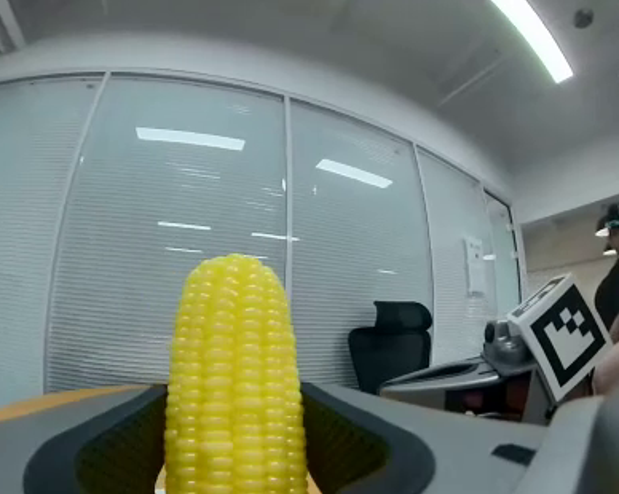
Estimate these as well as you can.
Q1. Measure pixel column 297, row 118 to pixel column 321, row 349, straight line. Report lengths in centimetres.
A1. About 131.0cm.

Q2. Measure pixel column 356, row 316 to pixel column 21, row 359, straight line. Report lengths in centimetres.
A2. About 162.5cm.

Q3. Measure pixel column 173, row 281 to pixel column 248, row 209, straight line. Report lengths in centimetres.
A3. About 48.6cm.

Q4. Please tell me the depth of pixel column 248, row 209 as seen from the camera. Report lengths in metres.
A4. I'd say 1.118m.

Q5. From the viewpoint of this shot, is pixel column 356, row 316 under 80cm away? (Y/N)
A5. N.

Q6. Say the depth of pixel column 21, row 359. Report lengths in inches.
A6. Looks like 17.9in.

